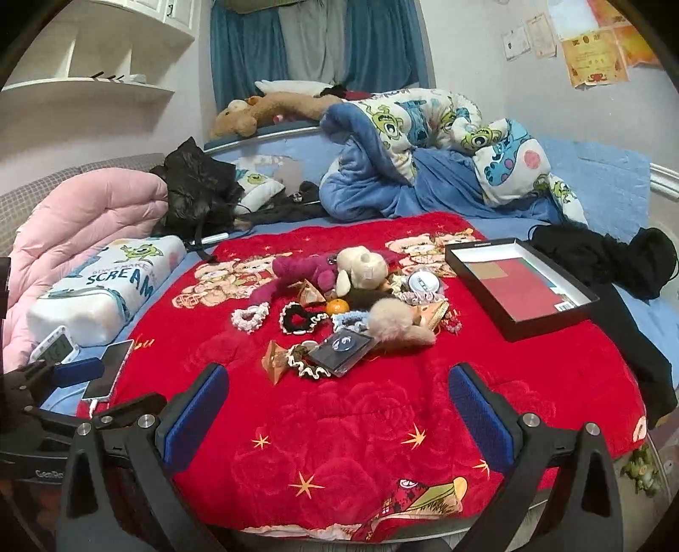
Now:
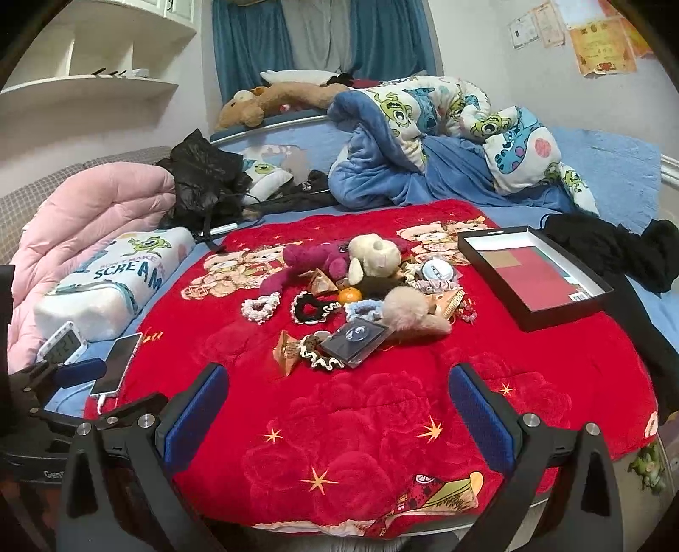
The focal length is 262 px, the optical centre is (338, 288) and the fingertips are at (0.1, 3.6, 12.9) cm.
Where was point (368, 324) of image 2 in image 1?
[354, 335]
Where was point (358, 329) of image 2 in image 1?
[344, 340]
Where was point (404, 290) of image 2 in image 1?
[390, 302]
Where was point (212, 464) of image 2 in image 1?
[205, 468]
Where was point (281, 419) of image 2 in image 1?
[269, 426]
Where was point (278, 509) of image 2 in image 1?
[266, 513]
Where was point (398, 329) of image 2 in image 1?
[383, 340]
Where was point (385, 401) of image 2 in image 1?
[371, 410]
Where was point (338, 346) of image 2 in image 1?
[325, 356]
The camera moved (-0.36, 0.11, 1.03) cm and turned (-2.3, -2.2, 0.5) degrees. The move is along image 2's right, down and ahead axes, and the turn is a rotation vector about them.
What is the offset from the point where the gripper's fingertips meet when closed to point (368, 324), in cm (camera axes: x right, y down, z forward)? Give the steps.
In image 1: (354, 335)
Lens distortion: small
Corrected for the turn = (354, 335) rotated by (2.3, 2.2, -0.5) degrees = (364, 324)
Parallax in x = 364 − 368 = -4 px, too small to triangulate
Depth by eye ≈ 33.6 cm
Right of the camera = (x − centre x) × depth / focal length = (368 − 338) × 33.6 / 262 = 3.8 cm
Down from the camera = (y − centre y) × depth / focal length = (324 − 288) × 33.6 / 262 = 4.6 cm
Offset = (right, down, depth) − fingertips = (3.8, 4.6, 33.6) − (0.1, 3.6, 12.9) = (3.7, 1.0, 20.7) cm
Between the fingers? no
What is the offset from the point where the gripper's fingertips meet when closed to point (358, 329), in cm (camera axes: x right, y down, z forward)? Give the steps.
In image 1: (344, 340)
Lens distortion: small
Corrected for the turn = (344, 340) rotated by (2.3, 2.2, -0.5) degrees = (354, 329)
Parallax in x = 354 − 358 = -4 px, too small to triangulate
Depth by eye ≈ 33.0 cm
Right of the camera ≈ 2.6 cm
Down from the camera ≈ 5.3 cm
Offset = (right, down, depth) − fingertips = (2.6, 5.3, 33.0) − (0.1, 3.6, 12.9) = (2.5, 1.7, 20.1) cm
Between the fingers? no
